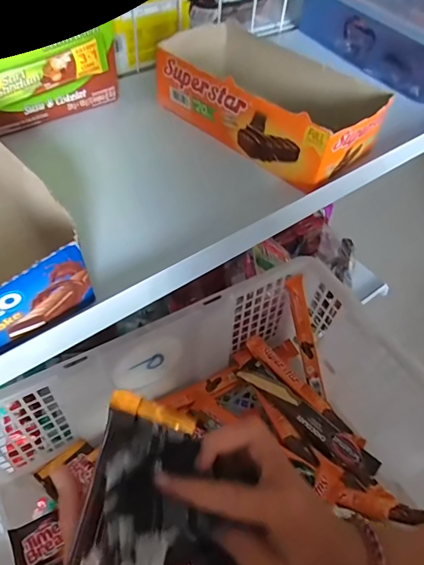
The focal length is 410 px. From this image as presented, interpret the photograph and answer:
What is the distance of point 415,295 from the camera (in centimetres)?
186.8

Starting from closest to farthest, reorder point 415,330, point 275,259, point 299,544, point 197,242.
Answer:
point 299,544 < point 197,242 < point 275,259 < point 415,330

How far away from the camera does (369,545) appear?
271 millimetres

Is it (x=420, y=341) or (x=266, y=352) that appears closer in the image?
(x=266, y=352)

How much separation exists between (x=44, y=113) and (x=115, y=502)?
0.36m

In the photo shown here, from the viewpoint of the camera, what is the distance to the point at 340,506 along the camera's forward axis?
47.8cm

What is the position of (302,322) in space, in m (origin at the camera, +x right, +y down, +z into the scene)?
(0.121, 0.053, 0.545)

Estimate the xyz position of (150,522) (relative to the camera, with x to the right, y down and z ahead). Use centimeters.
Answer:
(-3.3, 12.8, 21.9)

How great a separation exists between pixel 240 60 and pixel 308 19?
18.6 centimetres

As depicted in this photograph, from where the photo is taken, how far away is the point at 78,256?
24.8 centimetres

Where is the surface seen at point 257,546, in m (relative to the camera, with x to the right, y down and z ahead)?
(0.028, 0.160, 0.249)

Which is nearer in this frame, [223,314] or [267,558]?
[267,558]

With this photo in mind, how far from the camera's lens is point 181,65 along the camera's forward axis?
0.39m

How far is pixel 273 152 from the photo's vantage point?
372 millimetres

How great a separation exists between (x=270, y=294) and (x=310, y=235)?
1.114 feet

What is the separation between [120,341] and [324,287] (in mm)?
261

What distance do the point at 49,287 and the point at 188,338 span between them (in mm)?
268

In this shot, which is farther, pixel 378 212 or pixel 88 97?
pixel 378 212

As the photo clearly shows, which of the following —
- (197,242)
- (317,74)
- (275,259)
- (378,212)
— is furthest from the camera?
(378,212)

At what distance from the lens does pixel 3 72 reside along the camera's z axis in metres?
0.36

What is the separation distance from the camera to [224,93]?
37.3cm

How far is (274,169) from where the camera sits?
0.38m

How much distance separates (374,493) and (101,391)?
13.49 inches
